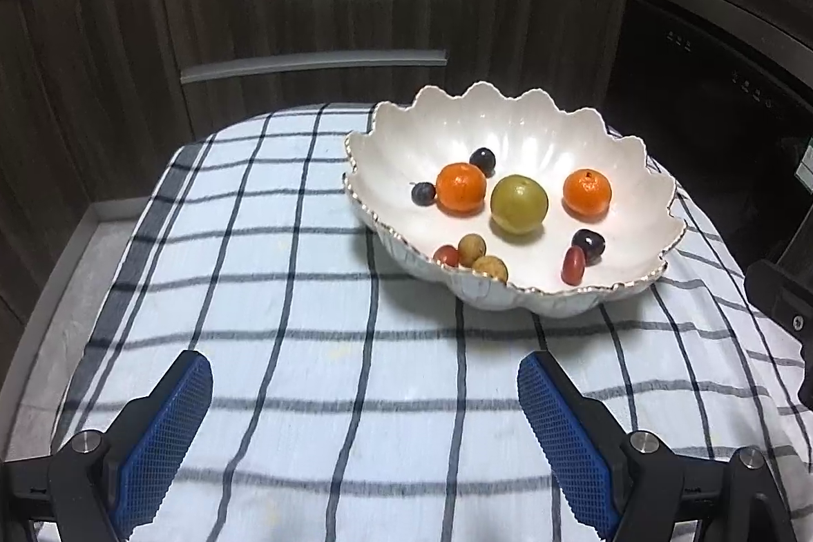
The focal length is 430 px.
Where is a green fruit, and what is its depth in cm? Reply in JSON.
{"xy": [519, 204], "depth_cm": 31.1}
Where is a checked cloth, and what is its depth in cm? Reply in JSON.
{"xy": [342, 392], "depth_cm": 24.8}
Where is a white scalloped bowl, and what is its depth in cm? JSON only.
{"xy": [515, 133], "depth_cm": 41.3}
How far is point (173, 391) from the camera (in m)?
0.087
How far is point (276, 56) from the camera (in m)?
0.819
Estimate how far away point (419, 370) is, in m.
0.259
